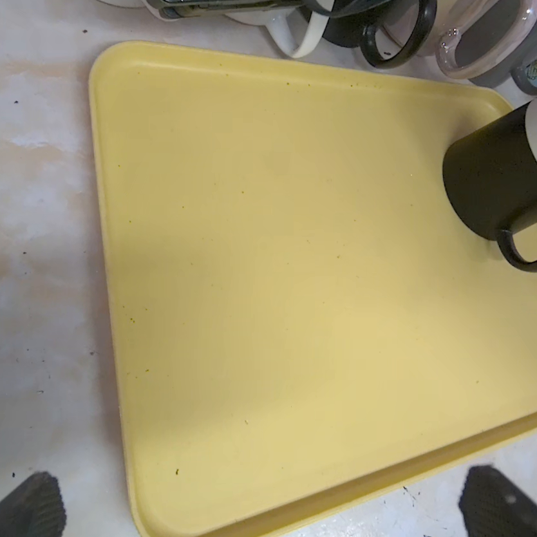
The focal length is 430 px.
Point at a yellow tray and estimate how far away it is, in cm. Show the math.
Location: (337, 342)
Edges: (223, 53), (388, 489)
Span in pixels = √((388 - 223)² + (489 - 53)²) = 466 px
True span ≈ 27.8 cm
Distance from the camera = focal length · true span / span in pixels = 430 · 27.8 / 466 = 25.7 cm
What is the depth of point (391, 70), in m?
0.375
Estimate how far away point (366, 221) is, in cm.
31.2
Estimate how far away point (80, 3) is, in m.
0.272
